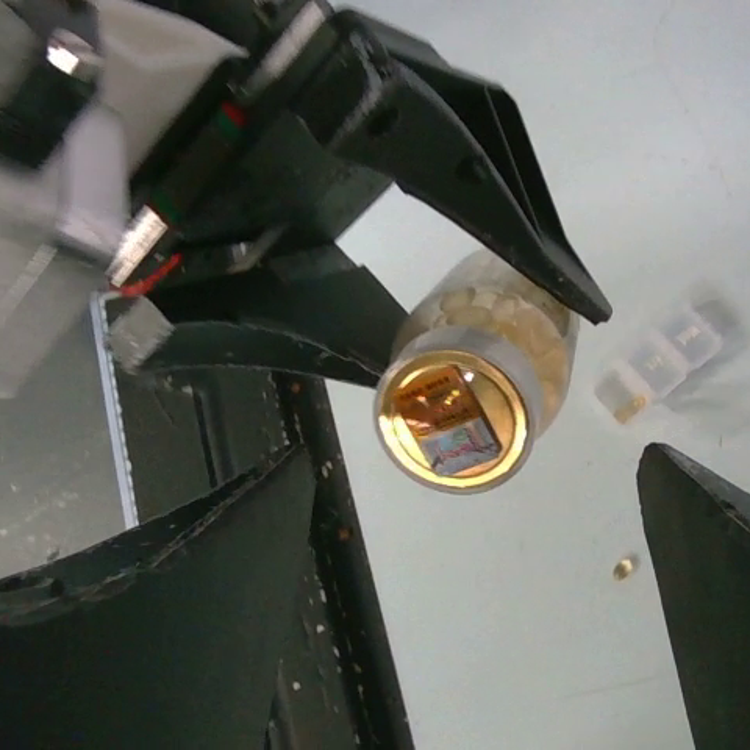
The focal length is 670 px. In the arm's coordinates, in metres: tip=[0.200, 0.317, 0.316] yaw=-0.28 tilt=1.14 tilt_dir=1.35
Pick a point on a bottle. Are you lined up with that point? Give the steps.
Bottle: at (474, 383)
Going straight down, the gripper lands at: (481, 462)
Offset right in the image ~ -0.001 m
Offset up in the image ~ 0.017 m
Image right, in the arm's axes = (cos(yaw), sin(yaw)) = (cos(-0.28), sin(-0.28)) = (0.961, -0.276)
Image up, in the arm's axes = (-sin(yaw), cos(yaw)) = (0.276, 0.961)
Move = offset right * image right + offset up * image up = -0.001 * (0.961, -0.276) + 0.017 * (0.276, 0.961) = (0.004, 0.017) m
Target = tip + move = (0.200, 0.317) + (0.004, 0.017) = (0.204, 0.334) m
Length of the move = sqrt(0.004**2 + 0.017**2) = 0.017 m
Lined up (within 0.02 m)? 0.017 < 0.02, so yes
